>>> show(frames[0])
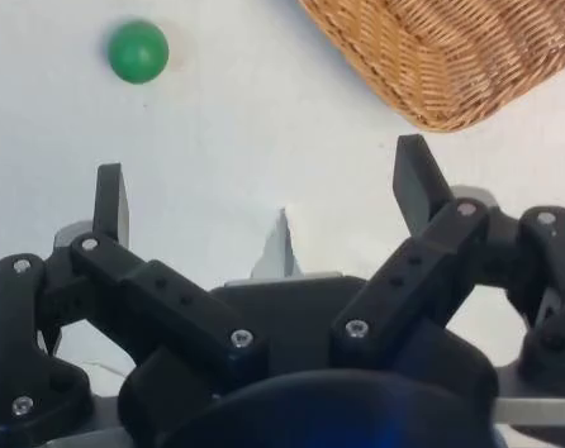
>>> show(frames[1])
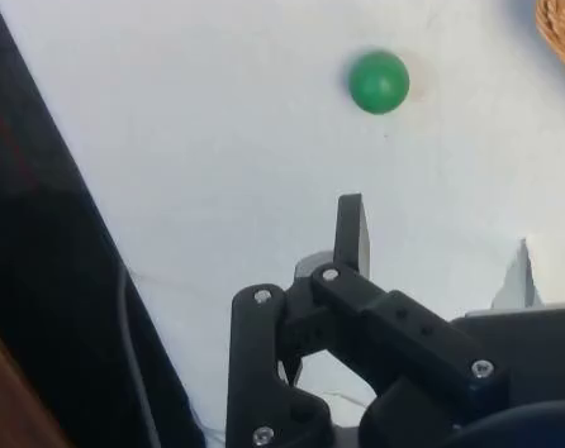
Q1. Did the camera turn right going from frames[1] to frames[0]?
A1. Yes.

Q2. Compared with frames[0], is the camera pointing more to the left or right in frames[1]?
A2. Left.

